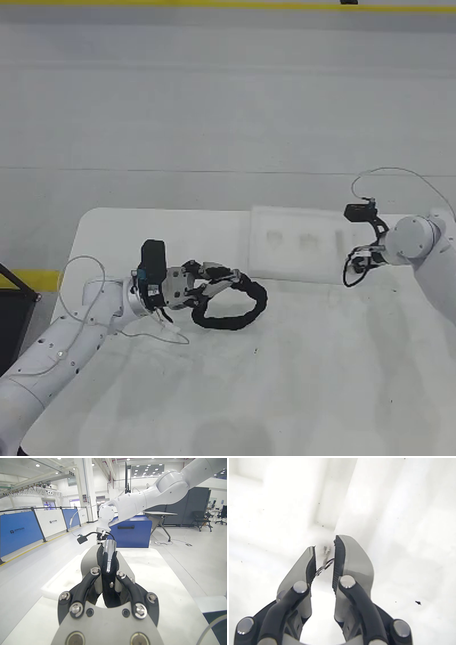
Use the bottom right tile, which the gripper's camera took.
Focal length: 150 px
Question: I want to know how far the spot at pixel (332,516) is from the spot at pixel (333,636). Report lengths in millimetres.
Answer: 210 mm

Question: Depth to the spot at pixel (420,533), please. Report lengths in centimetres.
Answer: 15.7 cm

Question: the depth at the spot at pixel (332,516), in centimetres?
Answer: 12.8 cm

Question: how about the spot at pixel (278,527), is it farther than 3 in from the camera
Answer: yes

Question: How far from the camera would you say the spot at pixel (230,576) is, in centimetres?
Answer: 22.3 cm

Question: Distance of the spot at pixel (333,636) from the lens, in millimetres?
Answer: 248 mm

